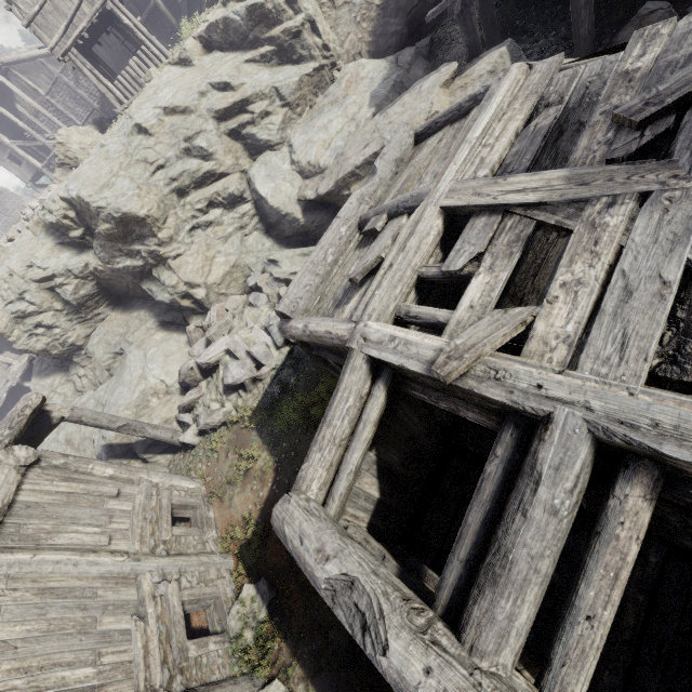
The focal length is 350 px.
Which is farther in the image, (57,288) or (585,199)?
(57,288)

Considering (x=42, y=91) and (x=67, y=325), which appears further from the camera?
(x=42, y=91)

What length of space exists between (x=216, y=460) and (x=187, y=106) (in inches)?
454

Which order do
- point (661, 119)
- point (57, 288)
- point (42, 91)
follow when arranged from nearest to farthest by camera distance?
point (661, 119)
point (57, 288)
point (42, 91)

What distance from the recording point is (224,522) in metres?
8.79

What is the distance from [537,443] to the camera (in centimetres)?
251

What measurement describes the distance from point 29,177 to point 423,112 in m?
40.6

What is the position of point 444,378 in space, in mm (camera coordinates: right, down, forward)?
(825, 275, 2887)

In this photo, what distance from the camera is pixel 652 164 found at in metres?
2.99

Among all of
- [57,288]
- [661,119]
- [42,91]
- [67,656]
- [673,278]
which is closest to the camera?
[673,278]

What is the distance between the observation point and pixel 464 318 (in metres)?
3.47

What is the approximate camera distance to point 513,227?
12.1 feet

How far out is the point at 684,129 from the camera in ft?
9.75

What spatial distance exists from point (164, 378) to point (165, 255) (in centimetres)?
428

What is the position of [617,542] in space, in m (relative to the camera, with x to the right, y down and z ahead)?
(1.73, 1.25, 2.20)

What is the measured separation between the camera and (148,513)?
7750mm

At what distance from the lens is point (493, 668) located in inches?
89.6

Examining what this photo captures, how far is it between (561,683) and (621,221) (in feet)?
11.1

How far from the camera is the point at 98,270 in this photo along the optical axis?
1316 centimetres

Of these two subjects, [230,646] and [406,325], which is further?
[230,646]

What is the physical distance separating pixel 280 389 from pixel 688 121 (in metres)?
8.90

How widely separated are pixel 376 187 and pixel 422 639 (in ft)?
20.7

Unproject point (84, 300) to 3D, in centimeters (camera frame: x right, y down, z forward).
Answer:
(-1051, -185, 1392)
